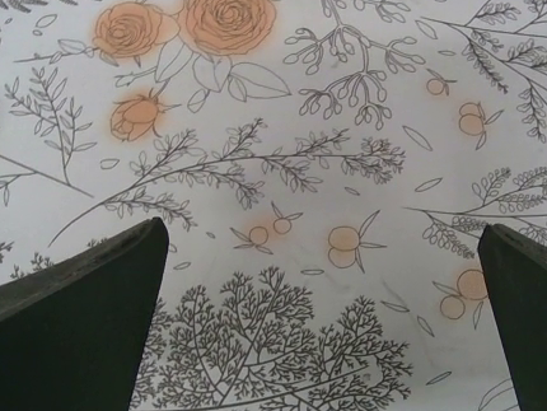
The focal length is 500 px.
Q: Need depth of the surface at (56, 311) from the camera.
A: ~9.6 cm
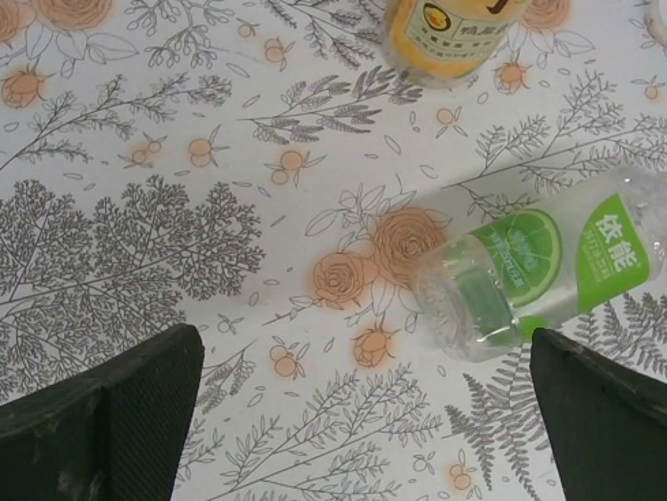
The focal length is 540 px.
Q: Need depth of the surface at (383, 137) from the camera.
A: ~29.5 cm
